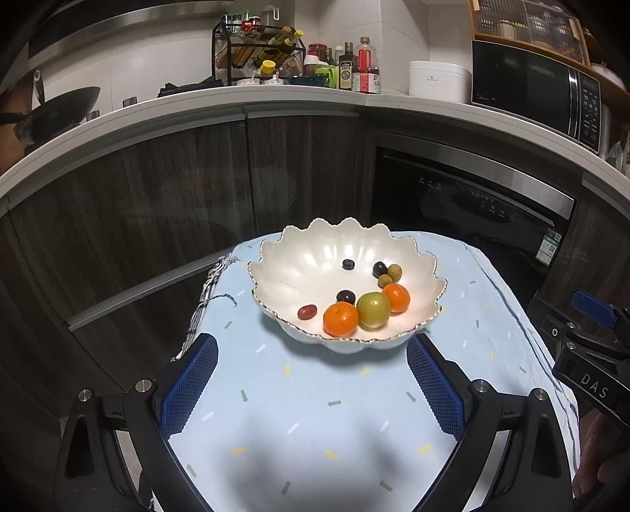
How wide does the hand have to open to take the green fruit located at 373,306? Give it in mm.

43 mm, roughly.

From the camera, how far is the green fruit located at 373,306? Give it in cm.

30.1 cm.

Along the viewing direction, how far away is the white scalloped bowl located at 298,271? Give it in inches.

Approximately 16.3 in.

